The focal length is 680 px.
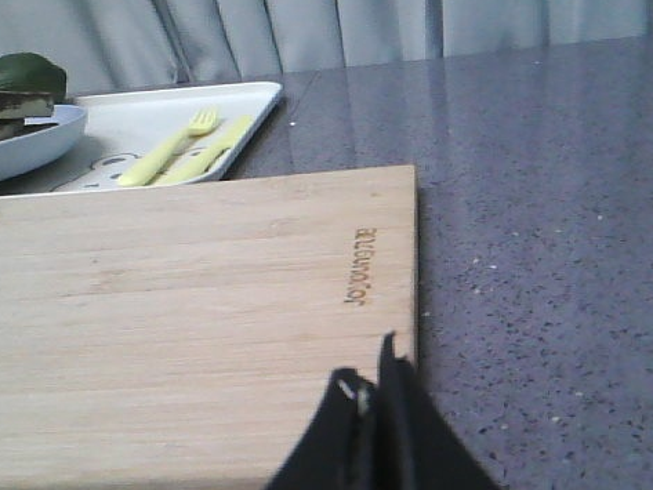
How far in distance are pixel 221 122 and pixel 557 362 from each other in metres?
0.414

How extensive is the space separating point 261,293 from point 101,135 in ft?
1.219

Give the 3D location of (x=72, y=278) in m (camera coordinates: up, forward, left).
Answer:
(-0.016, 0.332, 0.120)

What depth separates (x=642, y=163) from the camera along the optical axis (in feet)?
1.317

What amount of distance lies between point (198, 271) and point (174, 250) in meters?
0.030

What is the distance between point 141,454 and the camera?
0.219 meters

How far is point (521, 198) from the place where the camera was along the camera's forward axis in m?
0.380

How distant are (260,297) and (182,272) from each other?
50 millimetres

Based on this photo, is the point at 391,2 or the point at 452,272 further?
the point at 391,2

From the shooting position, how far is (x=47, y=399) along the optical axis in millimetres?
250

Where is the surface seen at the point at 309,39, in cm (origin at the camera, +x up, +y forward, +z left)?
(22.6, 74.6, 1.8)

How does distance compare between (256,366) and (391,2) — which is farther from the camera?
(391,2)

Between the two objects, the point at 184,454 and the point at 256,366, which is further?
the point at 256,366

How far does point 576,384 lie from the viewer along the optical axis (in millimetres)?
236

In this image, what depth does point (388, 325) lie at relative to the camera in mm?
258

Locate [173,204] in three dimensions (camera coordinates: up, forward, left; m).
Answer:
(0.023, 0.399, 0.088)

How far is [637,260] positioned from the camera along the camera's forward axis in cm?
30.3

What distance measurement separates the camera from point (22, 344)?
0.934ft

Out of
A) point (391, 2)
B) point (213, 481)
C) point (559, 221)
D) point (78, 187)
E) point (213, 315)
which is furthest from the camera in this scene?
point (391, 2)

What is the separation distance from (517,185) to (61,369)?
0.263 m

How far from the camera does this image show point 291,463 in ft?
0.275

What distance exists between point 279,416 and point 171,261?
134 mm

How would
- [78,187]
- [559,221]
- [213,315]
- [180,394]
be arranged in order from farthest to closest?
1. [78,187]
2. [559,221]
3. [213,315]
4. [180,394]
